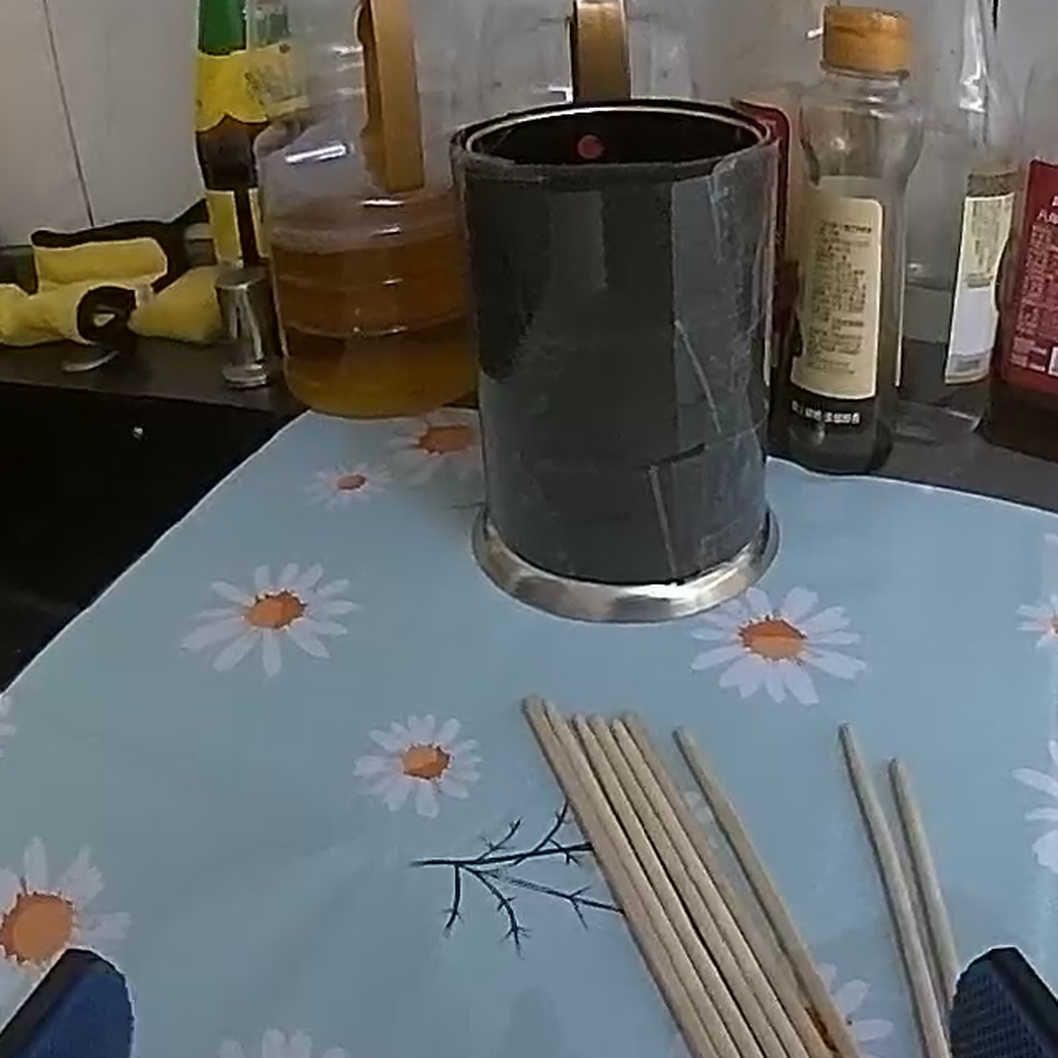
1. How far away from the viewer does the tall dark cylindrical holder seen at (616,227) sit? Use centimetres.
27.5 centimetres.
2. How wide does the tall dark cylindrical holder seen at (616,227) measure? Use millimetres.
95 millimetres.
